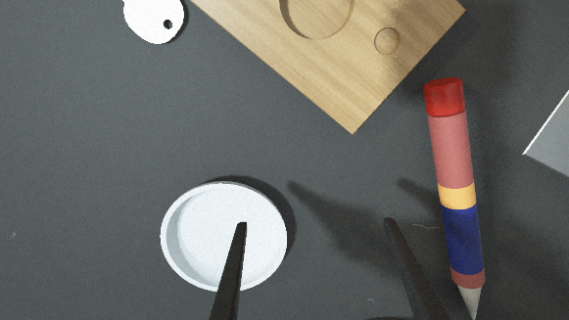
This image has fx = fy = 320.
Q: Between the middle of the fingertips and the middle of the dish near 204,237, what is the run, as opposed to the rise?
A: Roughly 5.0 cm
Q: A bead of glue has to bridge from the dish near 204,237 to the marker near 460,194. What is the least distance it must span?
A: Roughly 7.7 cm
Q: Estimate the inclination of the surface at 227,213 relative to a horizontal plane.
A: Roughly 0°
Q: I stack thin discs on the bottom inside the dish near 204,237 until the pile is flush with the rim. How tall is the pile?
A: Roughly 0.8 cm
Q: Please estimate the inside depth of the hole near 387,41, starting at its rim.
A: Roughly 0.3 cm
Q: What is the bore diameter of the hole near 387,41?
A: Roughly 1.1 cm
